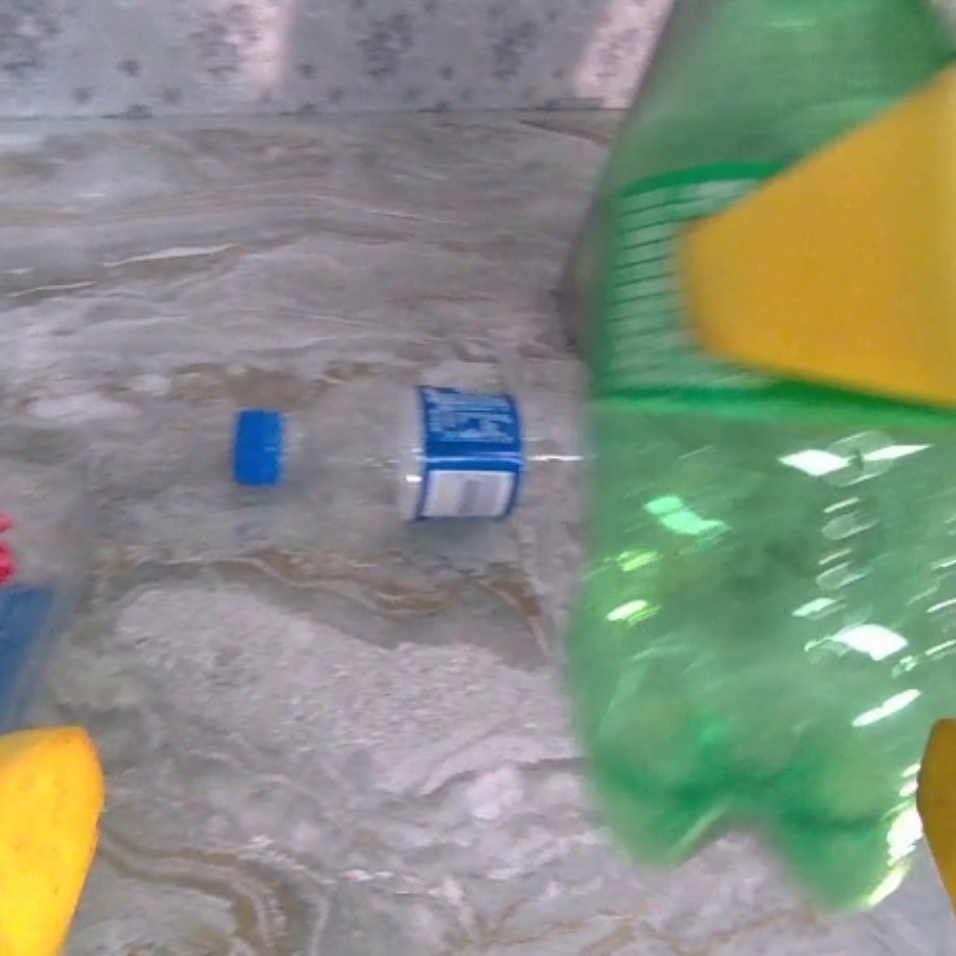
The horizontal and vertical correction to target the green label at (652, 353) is 2 centimetres right and 4 centimetres up.
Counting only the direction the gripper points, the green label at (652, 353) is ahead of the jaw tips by 4 centimetres.
